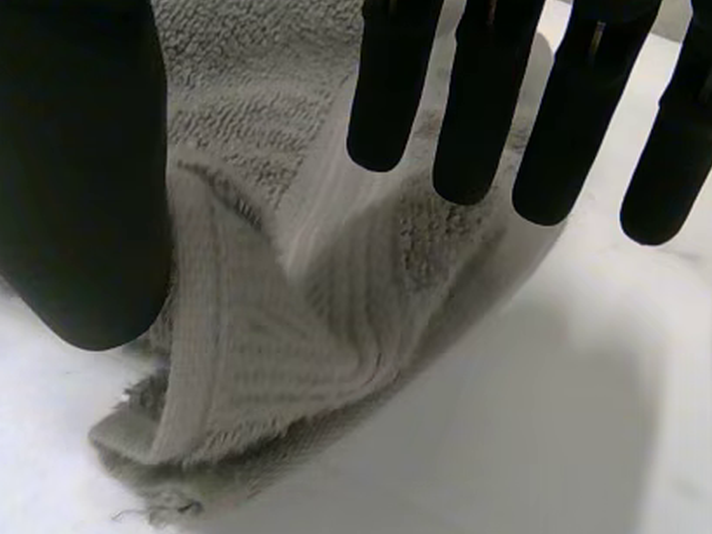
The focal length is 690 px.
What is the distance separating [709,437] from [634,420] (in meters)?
0.020

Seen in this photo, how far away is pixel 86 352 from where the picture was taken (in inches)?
5.94

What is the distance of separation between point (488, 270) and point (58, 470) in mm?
126

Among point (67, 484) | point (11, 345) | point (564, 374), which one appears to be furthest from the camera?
point (564, 374)

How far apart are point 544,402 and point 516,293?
44 mm

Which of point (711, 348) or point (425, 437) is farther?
point (711, 348)

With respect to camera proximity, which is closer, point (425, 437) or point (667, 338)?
point (425, 437)

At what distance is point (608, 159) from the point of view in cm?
30.3

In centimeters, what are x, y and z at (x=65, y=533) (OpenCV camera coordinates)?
(-5.0, 4.6, 11.7)

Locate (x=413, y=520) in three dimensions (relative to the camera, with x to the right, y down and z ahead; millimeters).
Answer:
(11, 50, 131)

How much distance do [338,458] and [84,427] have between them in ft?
0.166

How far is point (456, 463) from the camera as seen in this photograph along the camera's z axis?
0.477ft

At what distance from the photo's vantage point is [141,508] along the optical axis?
123 mm

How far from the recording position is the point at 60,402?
5.48 inches

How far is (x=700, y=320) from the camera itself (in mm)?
211

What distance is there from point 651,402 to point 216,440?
0.113 metres

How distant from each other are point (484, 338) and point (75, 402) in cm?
10.1

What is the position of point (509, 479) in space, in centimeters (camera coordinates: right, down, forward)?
(3.3, 4.6, 14.5)

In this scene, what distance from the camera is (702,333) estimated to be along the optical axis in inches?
8.09

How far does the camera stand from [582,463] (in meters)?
0.152

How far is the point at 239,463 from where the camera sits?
13.5cm

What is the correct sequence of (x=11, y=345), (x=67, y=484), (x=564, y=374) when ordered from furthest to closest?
1. (x=564, y=374)
2. (x=11, y=345)
3. (x=67, y=484)

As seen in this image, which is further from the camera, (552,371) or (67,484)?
(552,371)
